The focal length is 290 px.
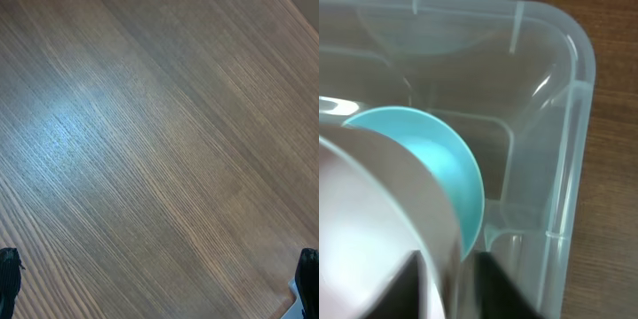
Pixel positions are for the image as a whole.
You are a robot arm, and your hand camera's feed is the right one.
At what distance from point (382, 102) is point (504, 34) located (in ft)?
0.515

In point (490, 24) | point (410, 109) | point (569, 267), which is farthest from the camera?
point (569, 267)

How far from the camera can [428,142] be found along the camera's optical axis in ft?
0.585

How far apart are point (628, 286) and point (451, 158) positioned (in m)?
0.178

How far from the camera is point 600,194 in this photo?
24.2 centimetres

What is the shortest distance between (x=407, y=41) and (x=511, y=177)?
0.139m

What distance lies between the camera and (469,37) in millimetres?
133

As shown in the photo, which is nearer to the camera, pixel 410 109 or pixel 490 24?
pixel 490 24

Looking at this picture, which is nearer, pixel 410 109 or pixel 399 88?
pixel 410 109

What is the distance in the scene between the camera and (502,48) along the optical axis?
138 mm

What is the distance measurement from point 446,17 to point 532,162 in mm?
152

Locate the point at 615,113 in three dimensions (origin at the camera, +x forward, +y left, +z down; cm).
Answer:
(24.8, -11.4, -3.8)

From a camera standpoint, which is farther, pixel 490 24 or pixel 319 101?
pixel 319 101

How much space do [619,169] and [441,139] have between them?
6.10 inches

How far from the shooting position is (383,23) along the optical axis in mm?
130

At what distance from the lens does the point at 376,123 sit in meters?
0.175

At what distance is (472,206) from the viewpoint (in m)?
0.171

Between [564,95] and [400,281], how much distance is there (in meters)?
0.089

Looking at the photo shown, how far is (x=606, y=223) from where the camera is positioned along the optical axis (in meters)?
0.239

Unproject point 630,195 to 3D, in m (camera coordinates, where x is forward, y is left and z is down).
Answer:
(0.241, -0.122, 0.029)

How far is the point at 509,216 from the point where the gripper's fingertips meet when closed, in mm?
150

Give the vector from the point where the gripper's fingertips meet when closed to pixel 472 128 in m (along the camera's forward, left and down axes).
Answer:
(0.152, -0.002, -0.061)

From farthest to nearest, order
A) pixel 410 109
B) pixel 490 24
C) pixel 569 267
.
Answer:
pixel 569 267 > pixel 410 109 > pixel 490 24

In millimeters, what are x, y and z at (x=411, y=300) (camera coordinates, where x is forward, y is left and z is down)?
(72, 17, 36)

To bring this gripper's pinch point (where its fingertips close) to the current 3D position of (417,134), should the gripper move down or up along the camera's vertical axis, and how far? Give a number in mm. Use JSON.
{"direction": "up", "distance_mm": 50}

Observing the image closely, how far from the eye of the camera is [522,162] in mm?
245

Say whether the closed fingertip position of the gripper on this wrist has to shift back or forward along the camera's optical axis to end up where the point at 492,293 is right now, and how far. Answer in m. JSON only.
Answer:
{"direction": "back", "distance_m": 0.022}
